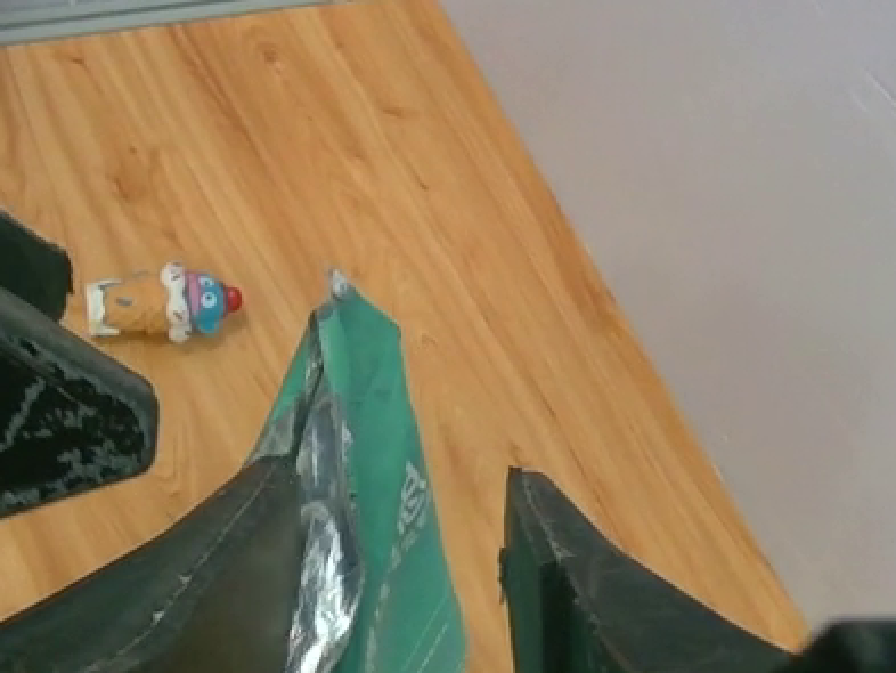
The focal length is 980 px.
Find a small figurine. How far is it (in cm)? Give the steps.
Position in the image: (167, 304)
Endpoints: (87, 302), (240, 302)
Size in the image = 240 - 87 = 153 px
Real size ≈ 7.7 cm
Distance = focal length × real size / size in the image = 980 × 7.7 / 153 = 49.3 cm
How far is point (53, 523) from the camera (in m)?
0.467
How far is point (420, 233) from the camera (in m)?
0.627
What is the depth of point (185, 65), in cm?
61.1
